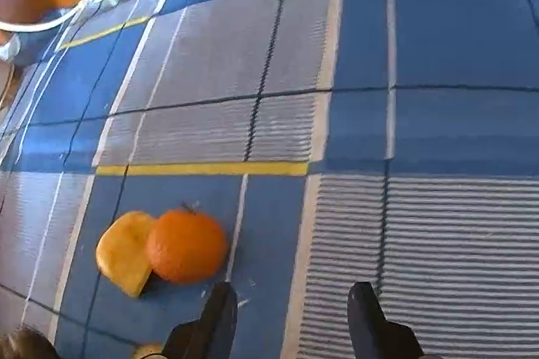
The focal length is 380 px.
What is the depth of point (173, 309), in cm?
19.1
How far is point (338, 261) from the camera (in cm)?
17.1
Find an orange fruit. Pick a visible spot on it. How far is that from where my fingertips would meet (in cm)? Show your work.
Where the fingertips would meet: pixel (294, 295), depth ≈ 12.9 cm
Orange fruit: pixel (188, 243), depth ≈ 16.8 cm
Ahead = object depth − fingertip depth = 16.8 − 12.9 = 3.9 cm
Right of the fingertips ≈ -4.8 cm
Down from the fingertips ≈ -1.2 cm
Straight-line distance = √(ahead² + right² + down²) = √(3.9² + (-4.8)² + (-1.2)²) = 6.3 cm
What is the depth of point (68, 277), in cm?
22.6
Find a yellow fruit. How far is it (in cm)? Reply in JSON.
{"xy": [122, 262], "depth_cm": 18.5}
